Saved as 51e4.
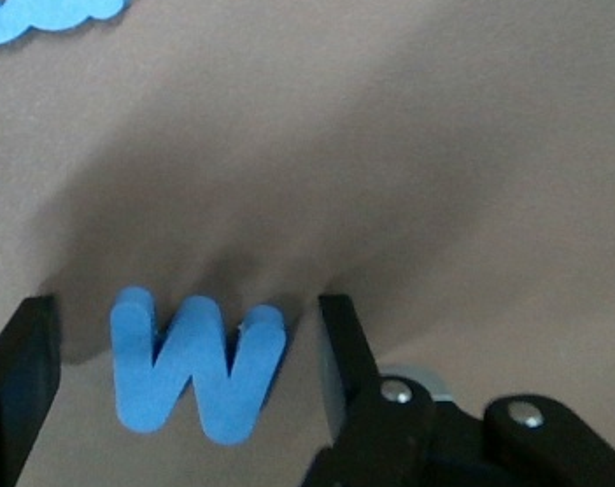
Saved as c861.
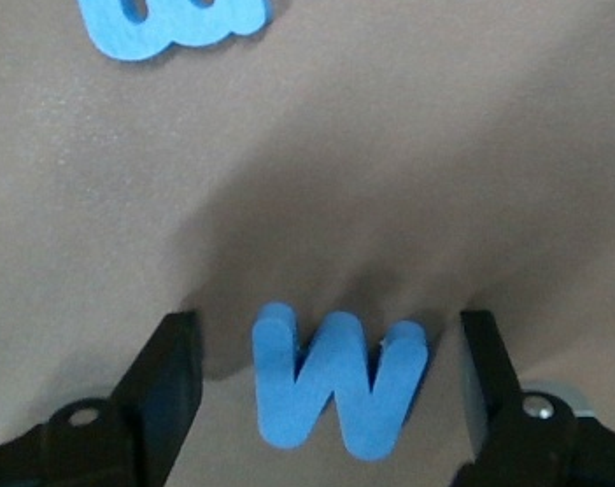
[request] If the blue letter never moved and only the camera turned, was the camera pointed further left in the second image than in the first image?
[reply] yes
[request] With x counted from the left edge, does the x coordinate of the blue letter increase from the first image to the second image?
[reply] yes
